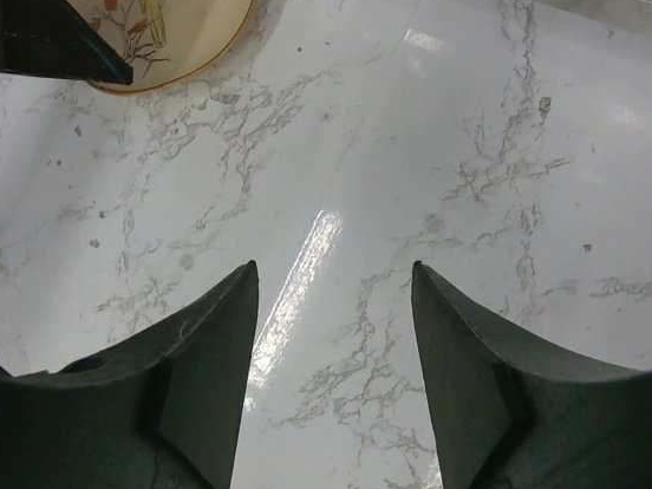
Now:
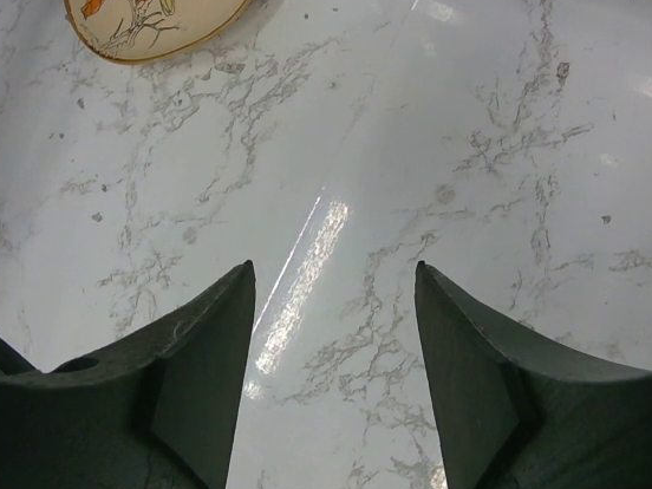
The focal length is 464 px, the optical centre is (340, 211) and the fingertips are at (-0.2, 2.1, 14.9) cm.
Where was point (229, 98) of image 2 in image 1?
[225, 128]
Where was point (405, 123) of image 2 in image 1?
[396, 153]
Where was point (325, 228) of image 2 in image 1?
[319, 255]
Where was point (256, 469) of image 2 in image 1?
out of view
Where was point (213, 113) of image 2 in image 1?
[209, 143]
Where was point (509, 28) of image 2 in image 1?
[494, 63]
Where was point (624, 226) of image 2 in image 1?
[604, 254]
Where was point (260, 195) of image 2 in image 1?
[255, 222]
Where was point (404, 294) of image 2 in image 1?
[396, 319]
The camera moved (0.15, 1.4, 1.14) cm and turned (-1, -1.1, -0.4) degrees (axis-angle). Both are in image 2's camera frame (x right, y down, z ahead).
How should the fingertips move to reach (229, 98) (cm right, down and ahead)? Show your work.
In image 1: (225, 128)
Lens distortion: small
With the camera's turn undone = (225, 128) rotated by (1, 1.1, 0.4) degrees = (235, 119)
Shift in y = 119 - 98 = 21 px
Pixels from centre = 119 - 211 = -92 px
Depth = (focal length * move down - pixels from centre * move ahead) / shift = (464 * 1.4 - (-92) * 1.14) / 21 = (649.6 - (-104.88)) / 21 = 754.48 / 21 = 35.9 cm
Right of the camera = (x - centre x) * depth / focal length = (229 - 340) * 35.9 / 464 = -8.6 cm
Down from the camera = (y - centre y) * depth / focal length = (98 - 211) * 35.9 / 464 = -8.7 cm
From the fingertips = (right, down, depth) - fingertips = (-8.6, -8.7, 35.9) - (-0.2, 2.1, 14.9) = (-8.4, -10.8, 21.0) cm
If I closed now, would that point be between the fingertips? no
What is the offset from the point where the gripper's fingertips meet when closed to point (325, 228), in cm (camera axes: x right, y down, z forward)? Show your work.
In image 1: (319, 255)
Lens distortion: small
With the camera's turn undone = (319, 255) rotated by (1, 1.1, 0.4) degrees = (328, 247)
Shift in y = 247 - 228 = 19 px
Pixels from centre = 247 - 211 = 36 px
Depth = (focal length * move down - pixels from centre * move ahead) / shift = (464 * 1.4 - 36 * 1.14) / 19 = (649.6 - 41.04) / 19 = 608.56 / 19 = 32.0 cm
Right of the camera = (x - centre x) * depth / focal length = (325 - 340) * 32.0 / 464 = -1.0 cm
Down from the camera = (y - centre y) * depth / focal length = (228 - 211) * 32.0 / 464 = 1.2 cm
From the fingertips = (right, down, depth) - fingertips = (-1.0, 1.2, 32.0) - (-0.2, 2.1, 14.9) = (-0.8, -0.9, 17.1) cm
If I closed now, would that point be between the fingertips? no
